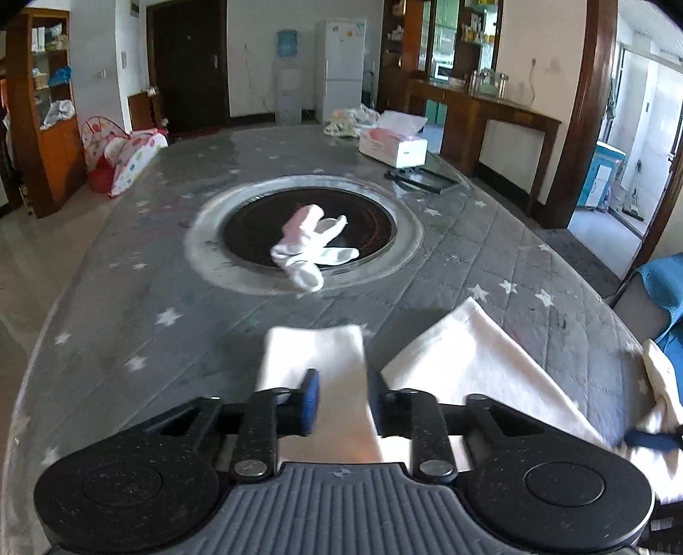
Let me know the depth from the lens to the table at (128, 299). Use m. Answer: About 0.283 m.
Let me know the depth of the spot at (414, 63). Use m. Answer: About 2.925 m.
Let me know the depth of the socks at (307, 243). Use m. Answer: About 0.320 m.
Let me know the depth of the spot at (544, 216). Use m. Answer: About 1.783 m.
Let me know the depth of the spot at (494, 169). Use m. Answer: About 2.114 m.
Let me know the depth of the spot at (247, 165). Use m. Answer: About 0.565 m.
